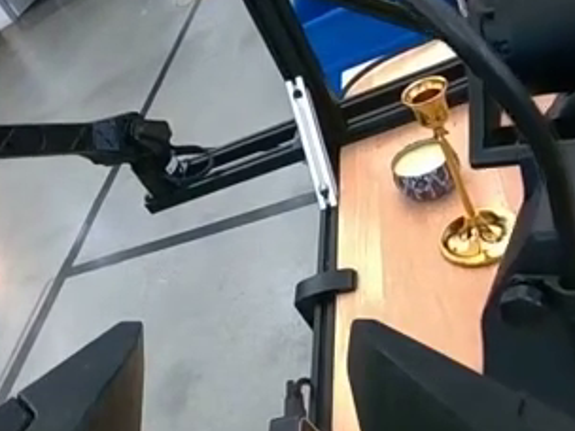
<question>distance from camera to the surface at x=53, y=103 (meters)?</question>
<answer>4.294 m.</answer>
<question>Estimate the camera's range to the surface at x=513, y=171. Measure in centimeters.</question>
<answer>61.3 cm.</answer>
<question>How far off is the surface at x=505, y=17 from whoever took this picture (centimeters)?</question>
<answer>22.4 cm.</answer>
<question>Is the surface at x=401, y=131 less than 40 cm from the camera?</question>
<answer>No.</answer>
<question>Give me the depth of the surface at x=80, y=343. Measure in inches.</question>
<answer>86.9 in.</answer>
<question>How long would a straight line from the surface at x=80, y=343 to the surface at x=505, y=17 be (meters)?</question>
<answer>2.230 m.</answer>
